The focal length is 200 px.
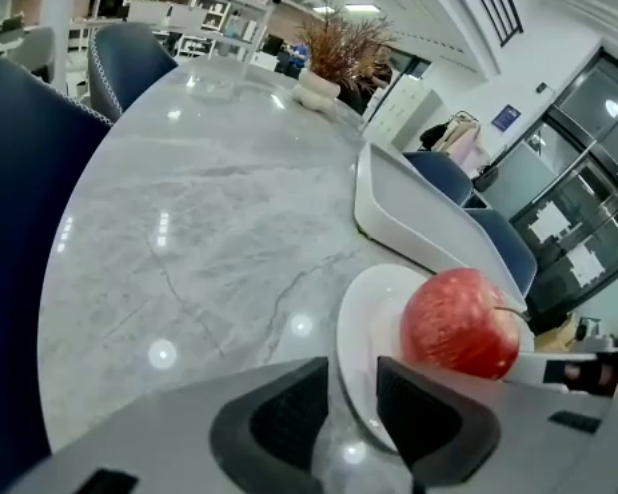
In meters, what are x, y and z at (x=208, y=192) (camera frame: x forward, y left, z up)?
(0.157, 0.080, 0.043)

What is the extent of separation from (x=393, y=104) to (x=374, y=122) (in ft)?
1.74

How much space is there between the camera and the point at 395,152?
58.9 cm

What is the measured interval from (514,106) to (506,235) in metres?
3.45

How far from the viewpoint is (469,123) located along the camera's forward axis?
211.4 cm

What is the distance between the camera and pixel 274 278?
133 mm

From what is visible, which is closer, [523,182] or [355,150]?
[355,150]

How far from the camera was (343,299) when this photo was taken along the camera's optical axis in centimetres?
13.1

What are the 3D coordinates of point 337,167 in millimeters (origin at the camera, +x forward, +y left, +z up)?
(286, -38, 117)

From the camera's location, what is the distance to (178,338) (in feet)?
0.29

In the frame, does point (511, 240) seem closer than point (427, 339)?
No

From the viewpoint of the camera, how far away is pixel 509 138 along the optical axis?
1923mm

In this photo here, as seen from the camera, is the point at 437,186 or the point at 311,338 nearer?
the point at 311,338

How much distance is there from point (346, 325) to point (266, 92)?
51.5cm

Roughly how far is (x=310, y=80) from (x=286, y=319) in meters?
0.51

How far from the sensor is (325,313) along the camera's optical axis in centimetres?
13.0

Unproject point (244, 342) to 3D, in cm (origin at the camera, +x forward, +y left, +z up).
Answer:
(10.1, 3.5, -5.0)

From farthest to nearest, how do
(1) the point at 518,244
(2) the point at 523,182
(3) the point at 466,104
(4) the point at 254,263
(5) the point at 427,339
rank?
1. (3) the point at 466,104
2. (2) the point at 523,182
3. (1) the point at 518,244
4. (4) the point at 254,263
5. (5) the point at 427,339

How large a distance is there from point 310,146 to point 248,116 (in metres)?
0.10

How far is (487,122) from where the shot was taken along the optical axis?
216.5 centimetres

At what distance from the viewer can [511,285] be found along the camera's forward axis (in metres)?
0.28

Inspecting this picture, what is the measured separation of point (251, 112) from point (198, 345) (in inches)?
13.20

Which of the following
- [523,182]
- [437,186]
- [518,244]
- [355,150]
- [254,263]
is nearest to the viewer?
[254,263]
